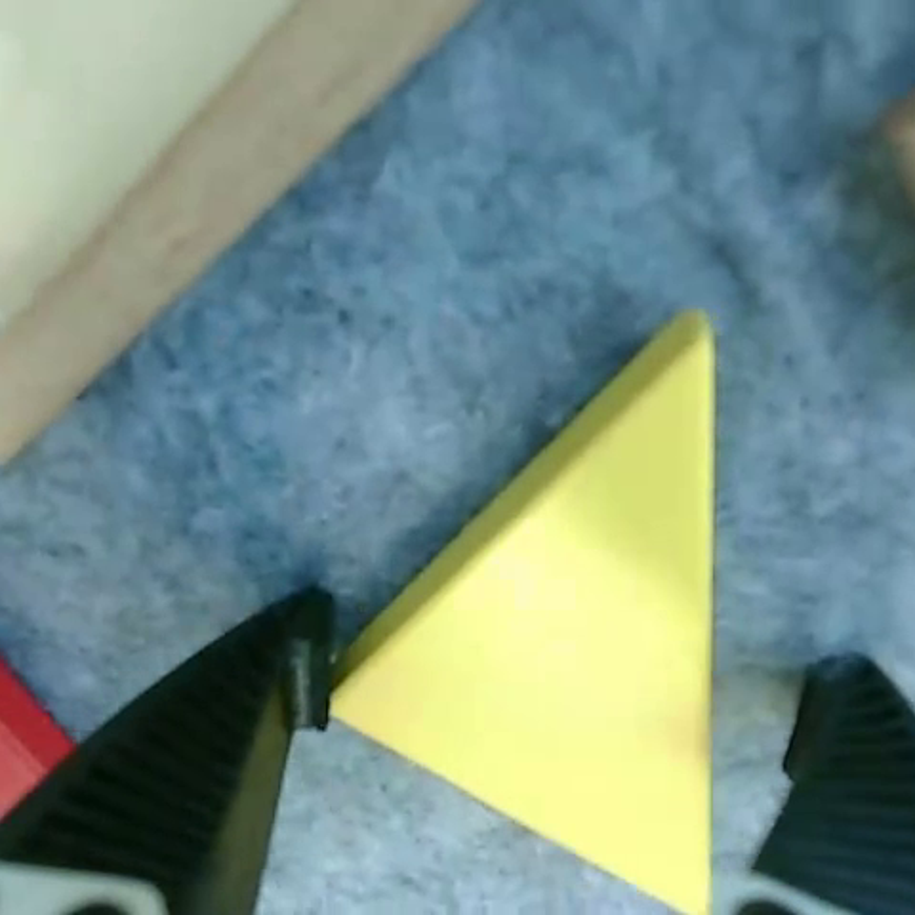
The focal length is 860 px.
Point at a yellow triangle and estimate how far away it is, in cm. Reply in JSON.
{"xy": [534, 671], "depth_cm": 10.4}
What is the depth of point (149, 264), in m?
0.08
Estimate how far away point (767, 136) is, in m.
0.07
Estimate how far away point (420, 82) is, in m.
0.07
